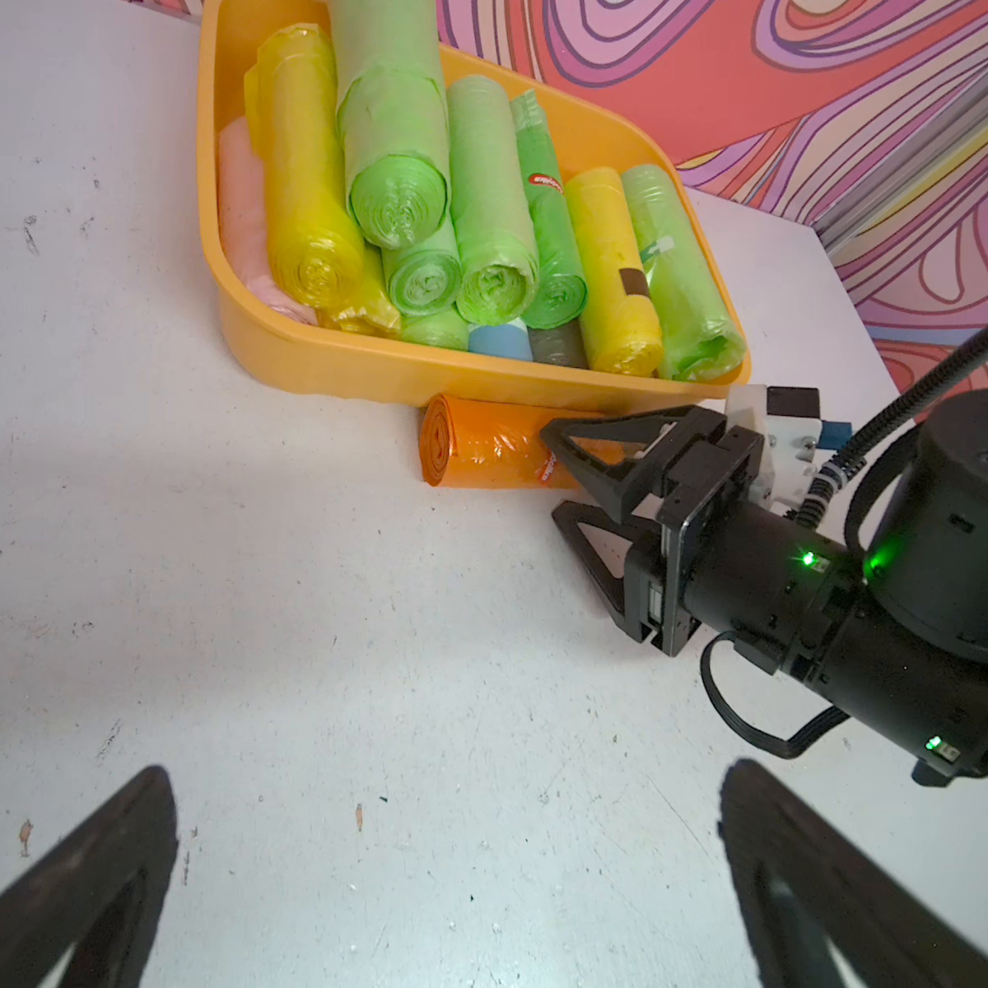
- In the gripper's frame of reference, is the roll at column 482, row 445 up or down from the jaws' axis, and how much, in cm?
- It's 2.6 cm down.
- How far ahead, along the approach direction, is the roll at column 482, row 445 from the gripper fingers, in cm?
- 20.7 cm forward.
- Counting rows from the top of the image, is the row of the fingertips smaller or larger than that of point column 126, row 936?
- The row number is smaller for the fingertips.
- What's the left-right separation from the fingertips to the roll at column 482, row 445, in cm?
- Just about 2.2 cm to the right.
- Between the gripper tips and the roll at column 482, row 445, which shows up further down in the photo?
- In the photo, the gripper tips appear further down.
